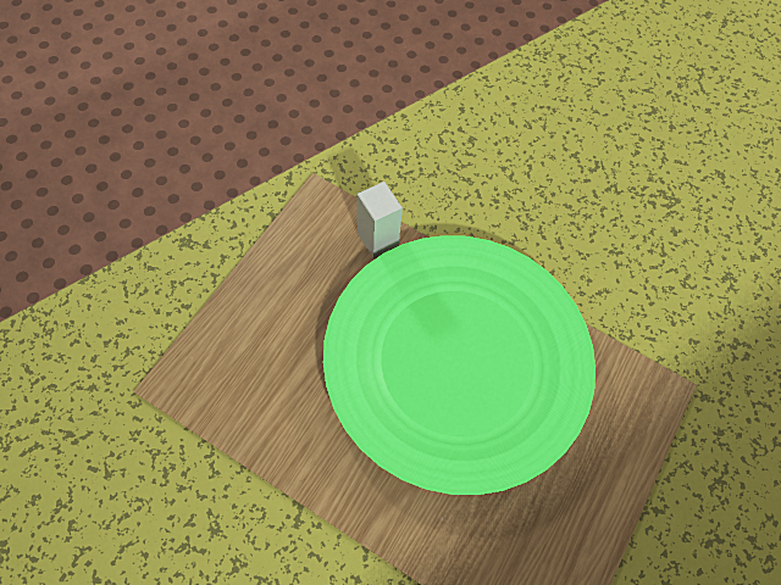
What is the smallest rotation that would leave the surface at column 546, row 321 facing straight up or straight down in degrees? around 18°
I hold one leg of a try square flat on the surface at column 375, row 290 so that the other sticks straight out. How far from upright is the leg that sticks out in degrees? around 18°
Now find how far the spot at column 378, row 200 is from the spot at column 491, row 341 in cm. around 15 centimeters
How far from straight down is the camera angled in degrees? around 25°
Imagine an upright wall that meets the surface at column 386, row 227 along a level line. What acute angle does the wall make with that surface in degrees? around 0°
